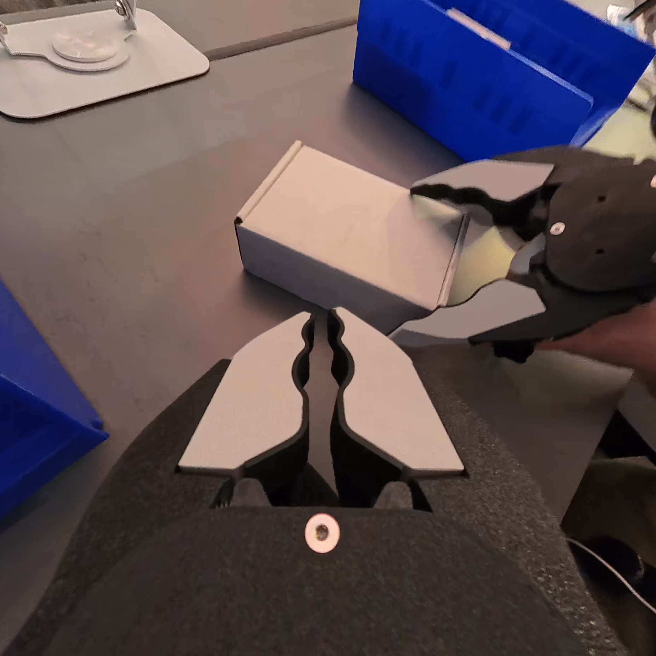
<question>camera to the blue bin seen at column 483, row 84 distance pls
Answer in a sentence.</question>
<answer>The camera is 29.5 centimetres from the blue bin seen at column 483, row 84.</answer>
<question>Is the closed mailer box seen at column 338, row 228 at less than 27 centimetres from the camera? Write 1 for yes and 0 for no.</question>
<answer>1</answer>
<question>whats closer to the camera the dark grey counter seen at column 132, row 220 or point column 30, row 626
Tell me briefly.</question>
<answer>Looks like point column 30, row 626.</answer>
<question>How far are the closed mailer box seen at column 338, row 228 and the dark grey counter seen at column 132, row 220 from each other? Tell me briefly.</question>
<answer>Close to 18.3 centimetres.</answer>
